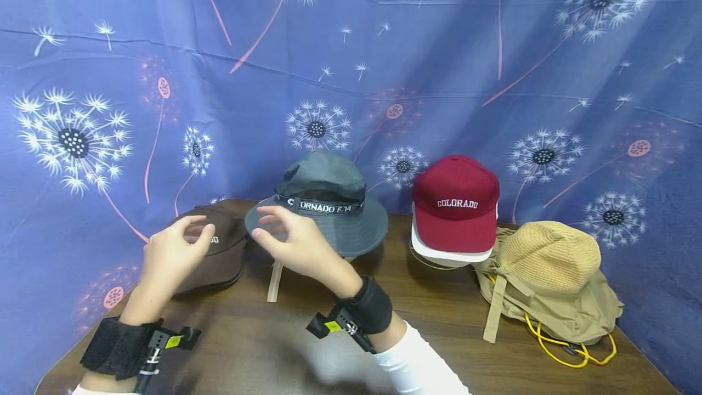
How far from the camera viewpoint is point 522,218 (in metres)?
0.847

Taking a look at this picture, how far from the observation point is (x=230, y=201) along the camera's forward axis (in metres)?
0.847

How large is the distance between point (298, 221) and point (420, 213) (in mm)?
344

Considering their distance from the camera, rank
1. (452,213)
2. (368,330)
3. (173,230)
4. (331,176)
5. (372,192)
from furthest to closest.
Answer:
(372,192), (452,213), (331,176), (173,230), (368,330)

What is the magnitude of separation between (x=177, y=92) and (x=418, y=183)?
0.596 metres

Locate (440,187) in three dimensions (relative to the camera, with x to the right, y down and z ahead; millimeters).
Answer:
(204, -24, 540)

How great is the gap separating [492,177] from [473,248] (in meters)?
0.171

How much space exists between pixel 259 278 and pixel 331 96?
20.21 inches

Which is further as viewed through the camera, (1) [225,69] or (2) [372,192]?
(2) [372,192]

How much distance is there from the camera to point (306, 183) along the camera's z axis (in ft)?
1.579

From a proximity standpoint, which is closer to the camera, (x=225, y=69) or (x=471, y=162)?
(x=471, y=162)

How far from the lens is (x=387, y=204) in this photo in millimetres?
851

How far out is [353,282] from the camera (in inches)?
12.09

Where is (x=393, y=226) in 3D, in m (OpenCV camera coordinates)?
(0.156, 0.101, 0.805)

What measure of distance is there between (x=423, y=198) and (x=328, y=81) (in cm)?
38.4

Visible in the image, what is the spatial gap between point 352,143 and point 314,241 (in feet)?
1.514

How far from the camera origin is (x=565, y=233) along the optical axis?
0.536m

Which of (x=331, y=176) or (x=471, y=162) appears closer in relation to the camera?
(x=331, y=176)

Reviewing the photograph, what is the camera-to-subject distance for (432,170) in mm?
569

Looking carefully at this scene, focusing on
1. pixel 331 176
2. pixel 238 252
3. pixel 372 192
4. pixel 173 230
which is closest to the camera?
pixel 173 230

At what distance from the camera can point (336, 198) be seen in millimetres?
511

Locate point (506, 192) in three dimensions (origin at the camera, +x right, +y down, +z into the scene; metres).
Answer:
(0.512, -0.019, 0.803)

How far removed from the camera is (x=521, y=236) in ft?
1.938
